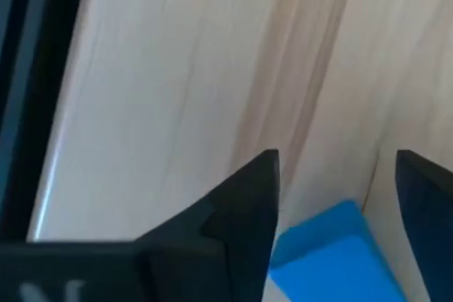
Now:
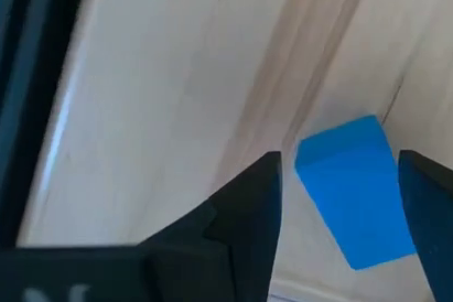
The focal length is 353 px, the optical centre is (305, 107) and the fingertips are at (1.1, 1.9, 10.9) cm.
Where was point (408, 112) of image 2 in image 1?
[388, 191]
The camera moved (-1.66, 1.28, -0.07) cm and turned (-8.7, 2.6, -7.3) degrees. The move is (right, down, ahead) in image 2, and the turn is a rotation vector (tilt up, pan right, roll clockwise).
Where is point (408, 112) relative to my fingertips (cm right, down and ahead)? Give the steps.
Same point in image 1: (388, 191)
Lens distortion: small
Corrected for the turn = (388, 191) rotated by (8.7, -2.6, 7.3) degrees = (362, 144)
Parallax in x = 362 - 408 = -46 px
Pixels from centre = 362 - 305 = 57 px
Depth = (focal length * move right - pixels from centre * move ahead) / parallax = (353 * (-1.66) - 57 * (-0.07)) / (-46) = (-585.98 - (-3.99)) / (-46) = -581.99 / (-46) = 12.7 cm
Right of the camera = (x - centre x) * depth / focal length = (408 - 305) * 12.7 / 353 = 3.7 cm
Down from the camera = (y - centre y) * depth / focal length = (112 - 107) * 12.7 / 353 = 0.2 cm
Offset = (right, down, depth) - fingertips = (3.7, 0.2, 12.7) - (1.1, 1.9, 10.9) = (2.6, -1.7, 1.8) cm
Between the fingers? no
